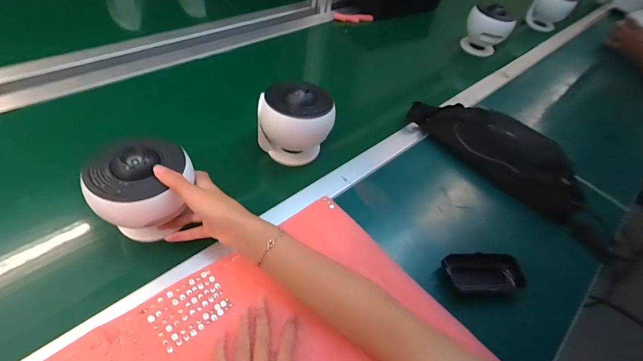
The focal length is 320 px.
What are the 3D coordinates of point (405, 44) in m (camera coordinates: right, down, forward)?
(0.232, -0.375, 0.896)

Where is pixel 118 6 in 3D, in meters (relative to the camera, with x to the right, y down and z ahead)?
(-0.557, -0.476, 0.888)

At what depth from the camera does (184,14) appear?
3.384 ft

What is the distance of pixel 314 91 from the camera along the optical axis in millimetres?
498

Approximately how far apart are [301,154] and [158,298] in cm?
28.9

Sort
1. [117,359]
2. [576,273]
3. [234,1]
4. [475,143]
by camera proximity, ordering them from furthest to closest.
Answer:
[234,1] → [475,143] → [576,273] → [117,359]

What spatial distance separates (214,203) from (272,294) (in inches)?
5.04

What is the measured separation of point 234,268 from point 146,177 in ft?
0.48

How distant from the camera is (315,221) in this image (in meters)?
0.46

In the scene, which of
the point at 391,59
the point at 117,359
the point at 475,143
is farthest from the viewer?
the point at 391,59

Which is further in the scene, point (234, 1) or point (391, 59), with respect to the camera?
point (234, 1)

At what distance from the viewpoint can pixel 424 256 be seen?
0.46 meters

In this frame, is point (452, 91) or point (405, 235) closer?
point (405, 235)

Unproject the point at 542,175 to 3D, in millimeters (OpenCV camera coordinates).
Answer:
(330, -7, 486)

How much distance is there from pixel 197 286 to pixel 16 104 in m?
0.52

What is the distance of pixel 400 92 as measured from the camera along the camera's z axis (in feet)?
3.10

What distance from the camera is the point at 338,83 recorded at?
1035mm

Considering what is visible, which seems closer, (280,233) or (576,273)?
(280,233)

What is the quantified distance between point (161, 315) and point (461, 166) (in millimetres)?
500

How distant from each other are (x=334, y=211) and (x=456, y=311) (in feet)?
0.74

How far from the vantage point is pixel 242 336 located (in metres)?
0.35

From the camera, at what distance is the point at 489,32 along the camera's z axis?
81.7cm

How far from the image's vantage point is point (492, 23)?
789 millimetres
